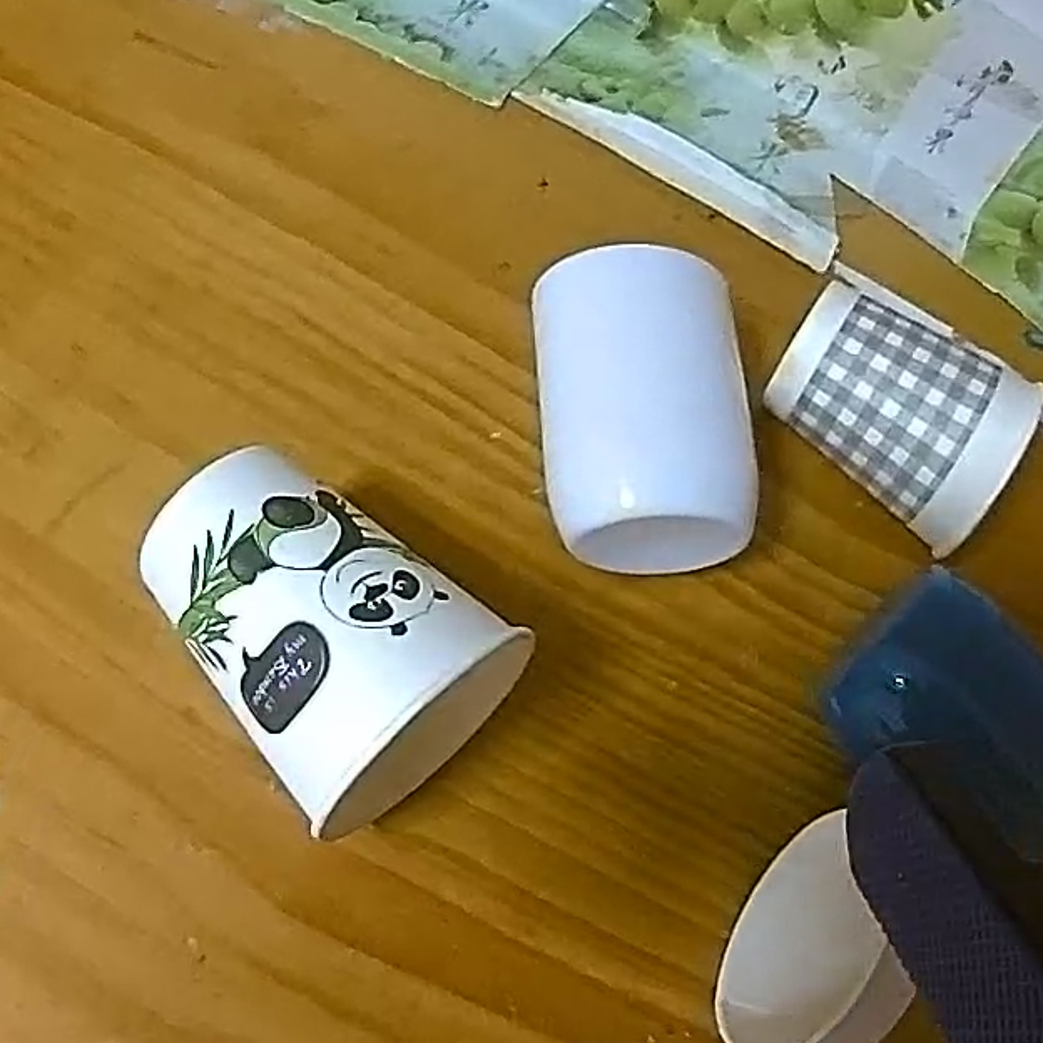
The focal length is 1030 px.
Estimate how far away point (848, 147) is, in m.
0.437
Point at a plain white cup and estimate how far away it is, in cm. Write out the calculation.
Location: (644, 408)
Endpoints: (626, 245), (661, 572)
Size in pixels = √((661 - 626)² + (572 - 245)²) = 329 px
Real size ≈ 9.9 cm
Distance from the camera = focal length · real size / size in pixels = 1030 · 9.9 / 329 = 31.0 cm
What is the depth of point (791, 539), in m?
0.331
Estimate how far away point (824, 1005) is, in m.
0.210
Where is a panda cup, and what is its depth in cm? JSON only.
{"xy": [346, 657], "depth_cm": 22.2}
